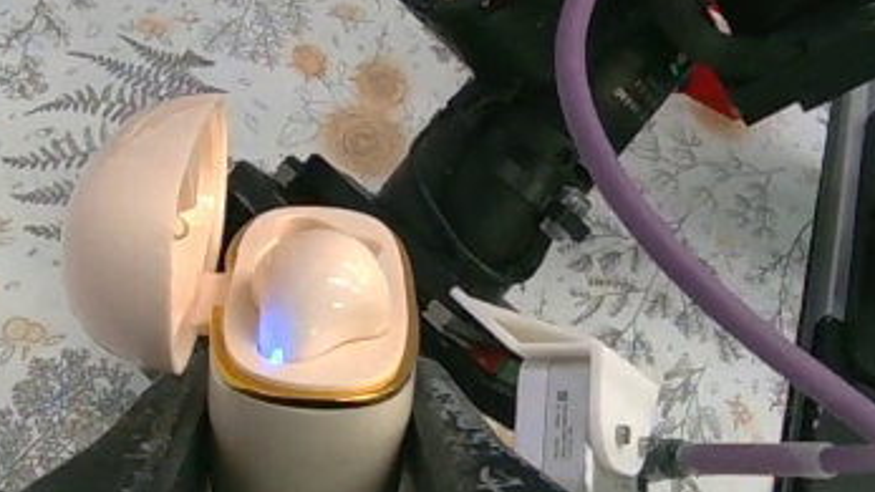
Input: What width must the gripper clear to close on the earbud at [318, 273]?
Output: 1.4cm
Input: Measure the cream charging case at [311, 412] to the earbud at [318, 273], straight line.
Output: 1.5cm
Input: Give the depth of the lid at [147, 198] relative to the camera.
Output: 11.4cm
